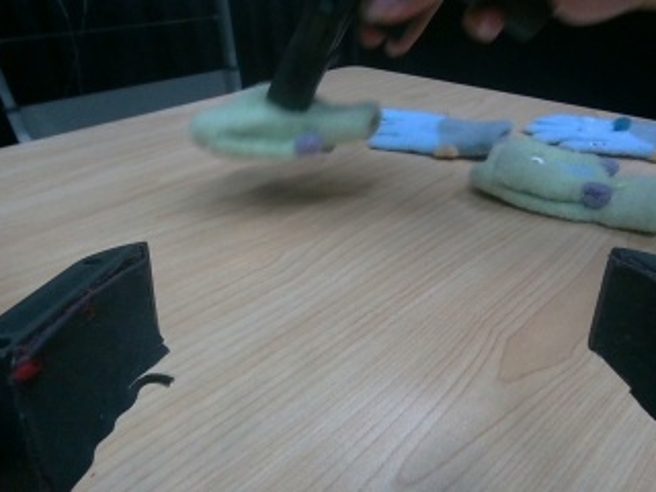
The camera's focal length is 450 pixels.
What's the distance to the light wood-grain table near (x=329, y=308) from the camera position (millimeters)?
I'd estimate 210 millimeters.

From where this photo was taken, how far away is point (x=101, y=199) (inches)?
12.7 inches or so.

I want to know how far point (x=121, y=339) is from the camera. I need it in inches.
The camera is 3.1 inches from point (x=121, y=339).

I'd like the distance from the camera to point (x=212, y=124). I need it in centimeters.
Estimated at 26.1 centimeters.

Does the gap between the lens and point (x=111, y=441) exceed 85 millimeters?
yes

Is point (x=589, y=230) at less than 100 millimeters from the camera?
no

